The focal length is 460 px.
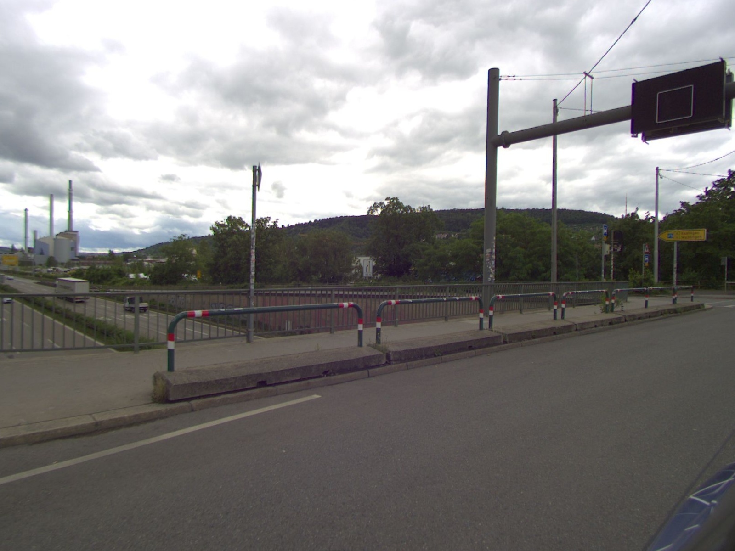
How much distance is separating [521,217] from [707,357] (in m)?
42.9

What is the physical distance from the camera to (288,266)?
6920cm

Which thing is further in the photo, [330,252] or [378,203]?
[330,252]

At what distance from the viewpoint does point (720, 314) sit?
56.0 feet

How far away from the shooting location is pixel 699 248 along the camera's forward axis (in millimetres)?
49198

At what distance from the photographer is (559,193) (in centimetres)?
2906

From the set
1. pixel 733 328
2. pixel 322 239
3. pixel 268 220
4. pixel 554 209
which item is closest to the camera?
pixel 733 328

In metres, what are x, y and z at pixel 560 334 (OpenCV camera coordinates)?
(4.46, 1.33, 10.96)

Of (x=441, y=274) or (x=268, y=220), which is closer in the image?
(x=441, y=274)

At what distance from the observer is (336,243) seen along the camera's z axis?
68.0 m

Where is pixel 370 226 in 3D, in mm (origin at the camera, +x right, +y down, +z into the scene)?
(330, -6035, 58569)

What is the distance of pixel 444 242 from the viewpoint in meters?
54.7

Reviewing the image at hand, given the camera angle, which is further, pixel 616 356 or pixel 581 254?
pixel 581 254

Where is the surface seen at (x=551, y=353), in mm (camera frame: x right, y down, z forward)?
(3416, 1398, 8778)

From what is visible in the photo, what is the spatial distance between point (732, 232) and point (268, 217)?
194 ft

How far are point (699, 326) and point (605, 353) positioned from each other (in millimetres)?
6625

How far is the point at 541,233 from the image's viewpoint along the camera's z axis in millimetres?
45575

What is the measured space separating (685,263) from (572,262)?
52.7 feet

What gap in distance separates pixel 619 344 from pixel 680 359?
1.73 metres

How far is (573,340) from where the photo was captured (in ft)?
34.4

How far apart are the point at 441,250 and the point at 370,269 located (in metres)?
8.97

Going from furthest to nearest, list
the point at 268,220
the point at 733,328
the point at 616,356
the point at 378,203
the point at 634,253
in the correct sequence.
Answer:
the point at 268,220
the point at 378,203
the point at 634,253
the point at 733,328
the point at 616,356

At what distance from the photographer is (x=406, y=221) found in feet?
213
